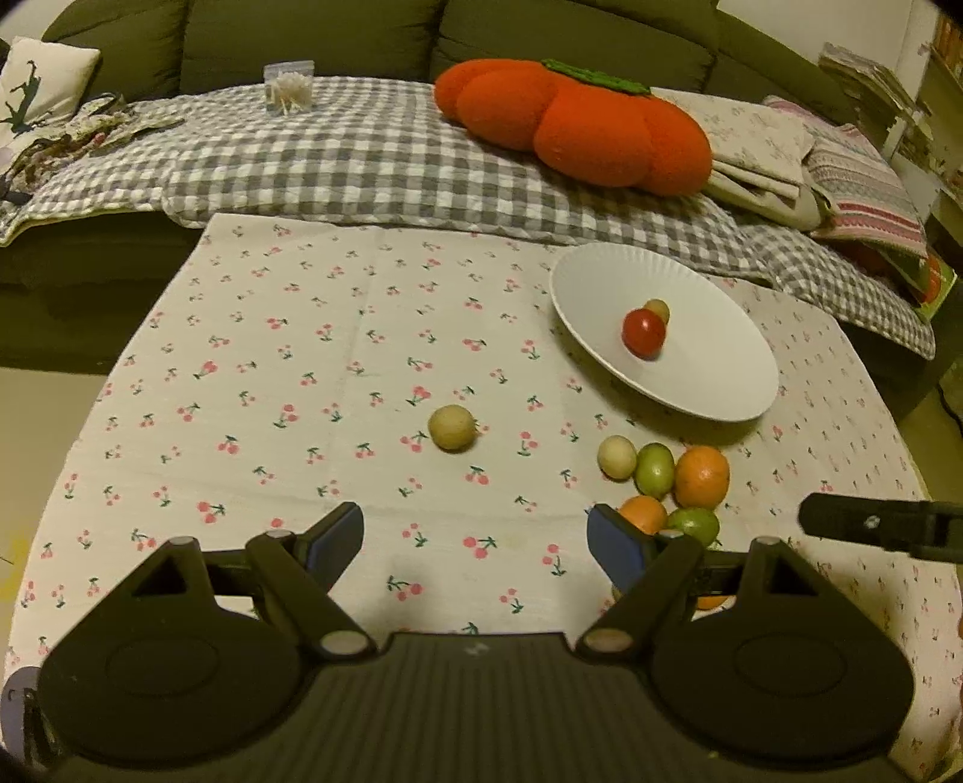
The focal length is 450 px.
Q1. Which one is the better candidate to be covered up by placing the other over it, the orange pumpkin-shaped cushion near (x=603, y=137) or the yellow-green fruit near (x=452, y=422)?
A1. The yellow-green fruit

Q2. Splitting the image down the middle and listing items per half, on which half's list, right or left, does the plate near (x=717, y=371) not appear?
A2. Left

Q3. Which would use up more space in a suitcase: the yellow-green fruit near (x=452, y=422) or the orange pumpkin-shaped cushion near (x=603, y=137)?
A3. The orange pumpkin-shaped cushion

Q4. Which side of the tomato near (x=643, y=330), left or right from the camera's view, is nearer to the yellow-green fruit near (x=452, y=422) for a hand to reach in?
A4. Left

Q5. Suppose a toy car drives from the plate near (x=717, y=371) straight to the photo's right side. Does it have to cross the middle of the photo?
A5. No

